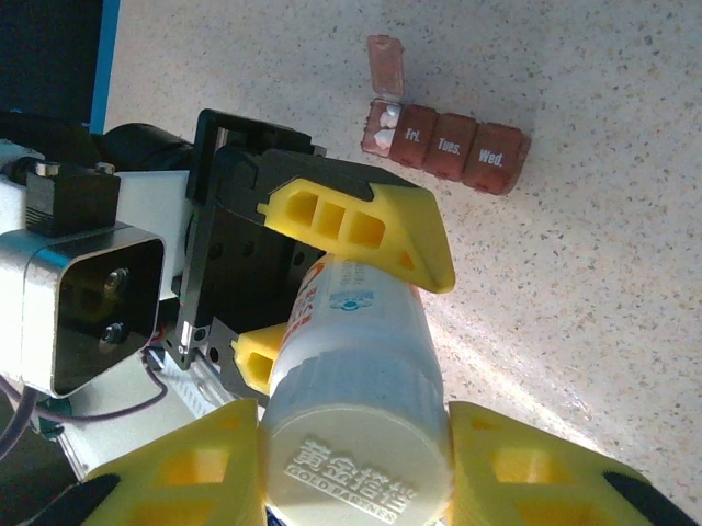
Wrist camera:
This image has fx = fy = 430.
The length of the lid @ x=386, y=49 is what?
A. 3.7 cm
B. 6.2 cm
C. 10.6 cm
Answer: A
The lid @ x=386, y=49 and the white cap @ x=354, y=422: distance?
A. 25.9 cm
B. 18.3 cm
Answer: A
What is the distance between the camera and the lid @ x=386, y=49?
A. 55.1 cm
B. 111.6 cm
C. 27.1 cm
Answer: C
